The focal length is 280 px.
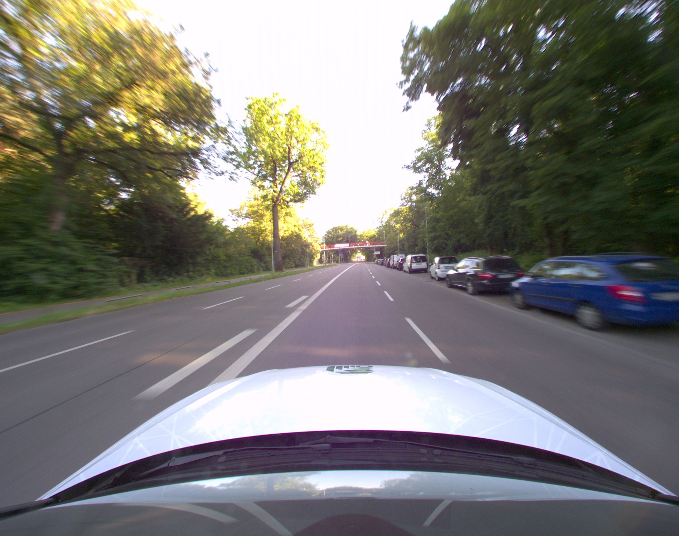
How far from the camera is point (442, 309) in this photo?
8.31m

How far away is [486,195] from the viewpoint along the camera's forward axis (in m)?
14.0

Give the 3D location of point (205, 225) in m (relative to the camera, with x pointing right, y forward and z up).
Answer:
(-10.22, 21.81, 3.25)

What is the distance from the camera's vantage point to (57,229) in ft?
41.8

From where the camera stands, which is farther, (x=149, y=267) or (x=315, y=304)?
(x=149, y=267)

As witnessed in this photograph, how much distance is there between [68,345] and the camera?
5499mm

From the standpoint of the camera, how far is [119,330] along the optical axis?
265 inches

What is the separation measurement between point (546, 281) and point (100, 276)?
19.6m

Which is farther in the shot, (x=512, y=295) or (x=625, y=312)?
(x=512, y=295)

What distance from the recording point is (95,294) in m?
13.4

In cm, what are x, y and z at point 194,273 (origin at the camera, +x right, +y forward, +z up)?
(-1156, 2297, -37)

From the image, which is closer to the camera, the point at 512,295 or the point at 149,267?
the point at 512,295

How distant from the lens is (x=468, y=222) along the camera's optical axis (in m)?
22.5

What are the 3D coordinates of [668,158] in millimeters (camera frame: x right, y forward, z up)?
(10183, 8463, 3362)

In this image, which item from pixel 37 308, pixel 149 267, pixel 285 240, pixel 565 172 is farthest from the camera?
pixel 285 240

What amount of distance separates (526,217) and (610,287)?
41.8 feet

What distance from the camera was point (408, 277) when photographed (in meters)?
22.1

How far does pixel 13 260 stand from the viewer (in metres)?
11.3

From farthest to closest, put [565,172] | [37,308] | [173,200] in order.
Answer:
1. [173,200]
2. [37,308]
3. [565,172]

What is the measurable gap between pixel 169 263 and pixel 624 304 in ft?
76.7

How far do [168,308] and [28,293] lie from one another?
1025 cm

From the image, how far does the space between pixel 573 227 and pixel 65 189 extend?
20.8 metres

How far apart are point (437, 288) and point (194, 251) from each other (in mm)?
16356
